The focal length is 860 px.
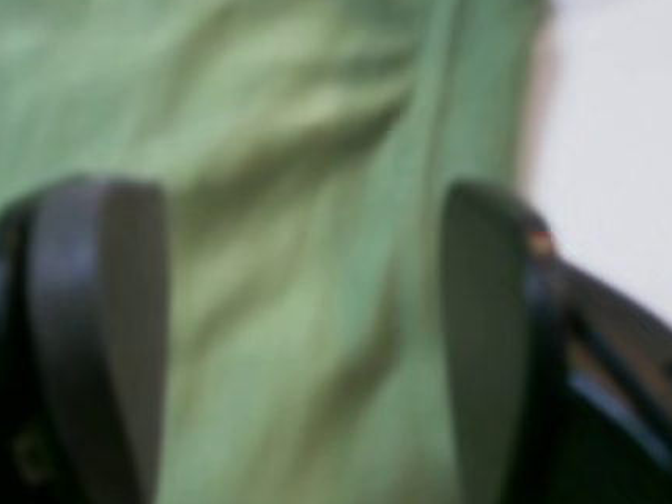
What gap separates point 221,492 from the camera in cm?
18.2

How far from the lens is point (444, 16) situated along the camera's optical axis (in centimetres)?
22.5

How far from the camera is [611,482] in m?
0.080

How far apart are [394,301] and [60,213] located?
12.1 centimetres

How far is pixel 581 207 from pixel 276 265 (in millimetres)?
77

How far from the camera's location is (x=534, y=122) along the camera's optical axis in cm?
22.0

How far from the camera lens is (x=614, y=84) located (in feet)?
0.744

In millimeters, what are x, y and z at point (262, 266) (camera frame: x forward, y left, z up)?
(199, 17, -4)

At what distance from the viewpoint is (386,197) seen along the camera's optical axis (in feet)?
0.682

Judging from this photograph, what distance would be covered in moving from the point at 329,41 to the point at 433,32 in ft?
0.089

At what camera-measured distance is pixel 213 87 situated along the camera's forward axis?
0.679 feet

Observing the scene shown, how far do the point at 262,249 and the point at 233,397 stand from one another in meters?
0.035

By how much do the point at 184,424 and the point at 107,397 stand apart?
103mm

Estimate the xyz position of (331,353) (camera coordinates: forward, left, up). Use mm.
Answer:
(195, 1, -23)

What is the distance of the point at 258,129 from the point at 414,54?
0.045 metres

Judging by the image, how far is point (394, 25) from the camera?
0.222m

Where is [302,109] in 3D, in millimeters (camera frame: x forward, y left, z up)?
(211, 8, 34)

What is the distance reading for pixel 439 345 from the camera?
19.9 cm
